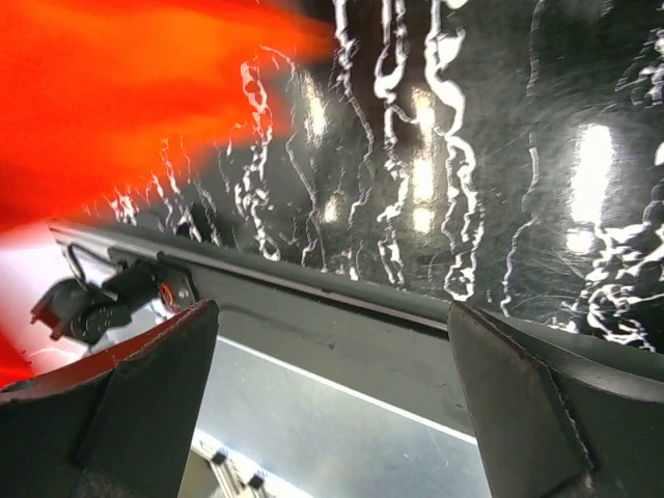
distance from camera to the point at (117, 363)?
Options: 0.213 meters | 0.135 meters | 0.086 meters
0.086 meters
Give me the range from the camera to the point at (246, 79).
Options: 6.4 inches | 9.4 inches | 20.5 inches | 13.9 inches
13.9 inches
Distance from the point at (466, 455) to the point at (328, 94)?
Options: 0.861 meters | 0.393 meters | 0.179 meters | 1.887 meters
0.393 meters
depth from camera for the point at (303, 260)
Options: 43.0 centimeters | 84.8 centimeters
43.0 centimeters
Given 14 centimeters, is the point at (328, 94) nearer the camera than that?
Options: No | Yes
No
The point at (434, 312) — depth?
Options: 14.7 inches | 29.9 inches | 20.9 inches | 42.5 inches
14.7 inches
